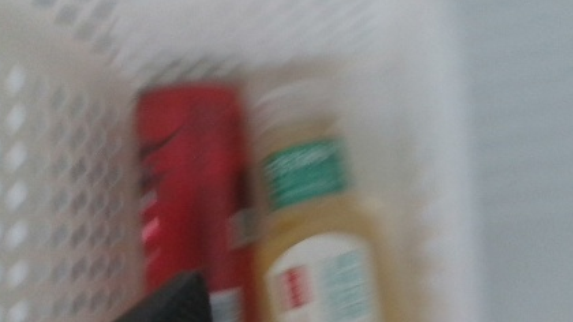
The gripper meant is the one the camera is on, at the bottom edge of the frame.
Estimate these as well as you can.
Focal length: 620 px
In this wrist-cam shot, is the red soda can at (193, 221) on the left or the right side of the fingers?
A: left B: right
=> A
State the lateral offset of the yellow tea bottle at (322, 276) with respect to the gripper tips.
A: 27mm right B: 27mm left
=> B
What advance is still needed to bring the fingertips level with the dustbin at (23, 180)?
A: 561mm B: 64mm C: 272mm D: 132mm
=> D
